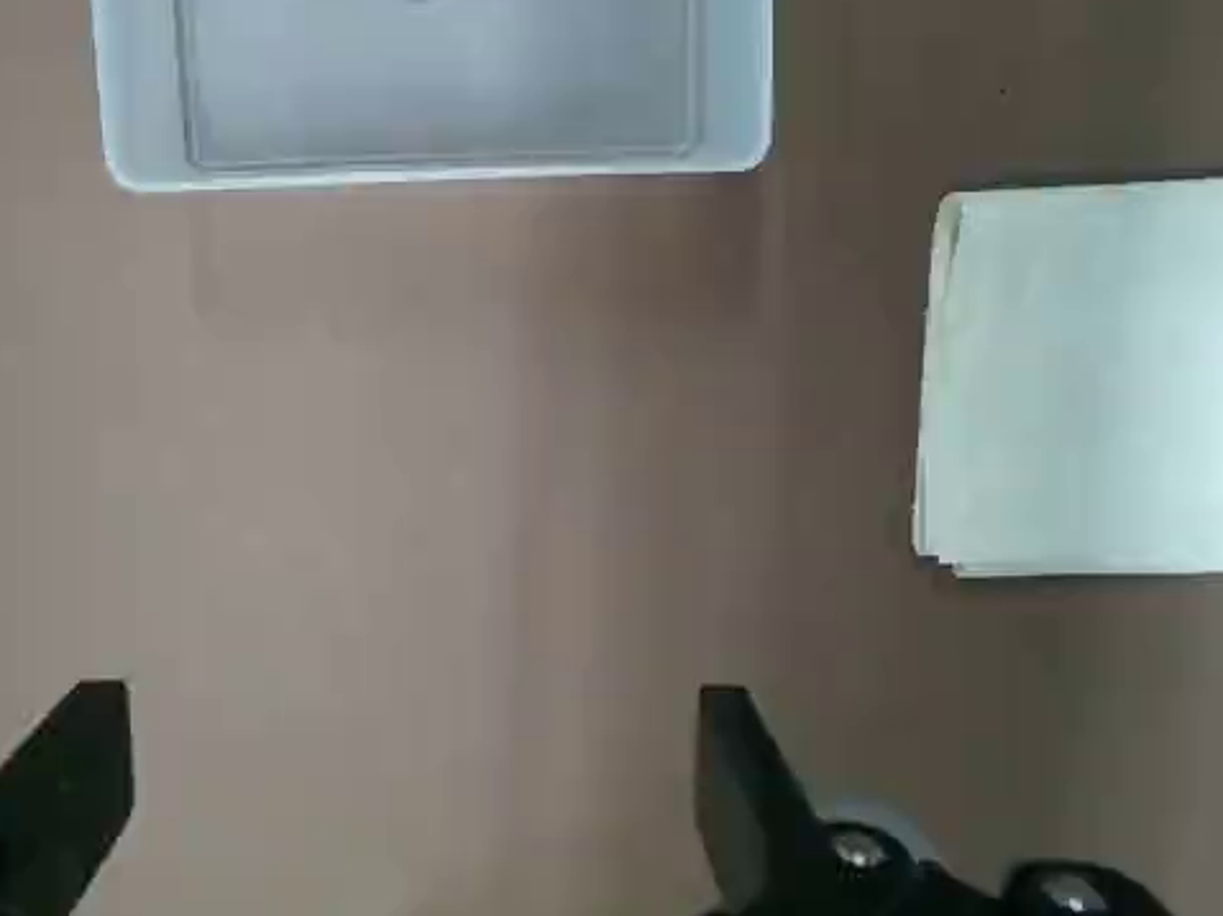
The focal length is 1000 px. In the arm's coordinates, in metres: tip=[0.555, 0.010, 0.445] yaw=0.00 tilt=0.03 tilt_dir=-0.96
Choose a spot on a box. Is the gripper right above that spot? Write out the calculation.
Box: at (129, 8)
Going straight down, the gripper lands at: (457, 350)
Offset right in the picture ≈ -0.162 m
Offset up in the picture ≈ 0.185 m
Picture right, in the arm's axes = (cos(yaw), sin(yaw)) = (cos(0.00), sin(0.00)) = (1.000, 0.000)
Picture up, in the arm's axes = (-sin(yaw), cos(yaw)) = (0.000, 1.000)
Move = offset right * picture right + offset up * picture up = -0.162 * (1.000, 0.000) + 0.185 * (0.000, 1.000) = (-0.162, 0.185) m
New position = tip + move = (0.555, 0.010) + (-0.162, 0.185) = (0.393, 0.195) m
Distance to move = sqrt((-0.162)^2 + 0.185^2) = 0.246 m
Lined up (within 0.02 m)? 0.246 >= 0.02, so no
